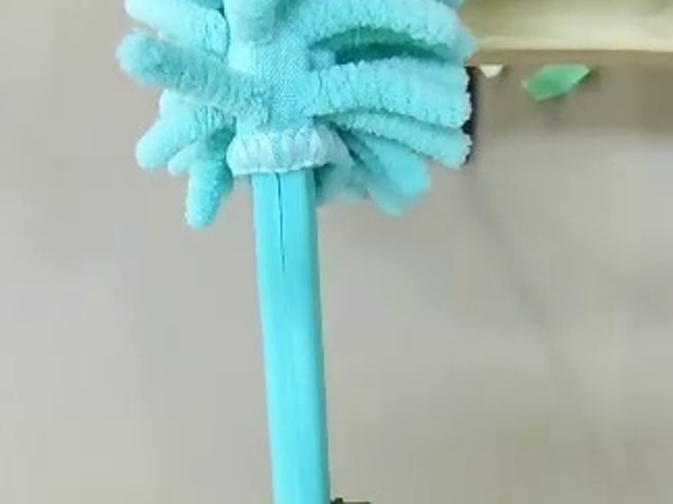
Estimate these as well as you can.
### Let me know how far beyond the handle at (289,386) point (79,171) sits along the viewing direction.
0.350 meters.

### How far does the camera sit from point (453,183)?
0.377 meters.

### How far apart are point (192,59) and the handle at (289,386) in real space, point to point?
0.055 meters.

